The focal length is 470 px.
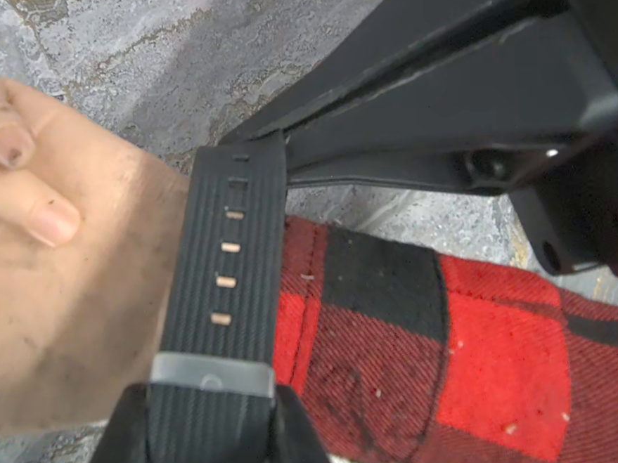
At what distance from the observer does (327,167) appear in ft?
0.410

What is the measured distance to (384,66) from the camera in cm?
10.8

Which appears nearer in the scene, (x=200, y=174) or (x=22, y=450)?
(x=200, y=174)

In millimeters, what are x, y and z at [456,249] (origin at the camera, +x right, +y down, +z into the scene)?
(58, 5, 215)

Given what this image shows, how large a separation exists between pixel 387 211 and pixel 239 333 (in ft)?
0.415

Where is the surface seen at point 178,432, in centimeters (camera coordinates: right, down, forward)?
(-2.3, 3.2, 8.5)

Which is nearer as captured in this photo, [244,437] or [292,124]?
[244,437]

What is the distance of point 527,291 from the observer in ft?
0.460

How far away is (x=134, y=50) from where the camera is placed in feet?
0.615

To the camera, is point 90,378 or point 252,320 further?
point 90,378

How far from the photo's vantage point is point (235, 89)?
19.8 centimetres

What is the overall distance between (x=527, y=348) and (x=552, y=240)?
29 mm

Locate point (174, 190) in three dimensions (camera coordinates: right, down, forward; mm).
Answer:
(-37, -11, 124)

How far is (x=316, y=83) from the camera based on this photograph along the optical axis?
111 millimetres

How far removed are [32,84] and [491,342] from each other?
0.596 feet

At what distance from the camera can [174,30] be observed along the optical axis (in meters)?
0.193

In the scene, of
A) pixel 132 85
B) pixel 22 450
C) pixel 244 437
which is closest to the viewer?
pixel 244 437

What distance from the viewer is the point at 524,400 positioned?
133 mm

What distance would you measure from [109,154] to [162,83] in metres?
0.082

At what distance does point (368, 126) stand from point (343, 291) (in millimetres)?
40

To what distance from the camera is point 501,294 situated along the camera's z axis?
0.137 meters

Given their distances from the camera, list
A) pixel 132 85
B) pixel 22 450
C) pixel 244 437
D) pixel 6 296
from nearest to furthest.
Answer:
pixel 244 437
pixel 6 296
pixel 22 450
pixel 132 85

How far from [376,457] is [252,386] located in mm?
57
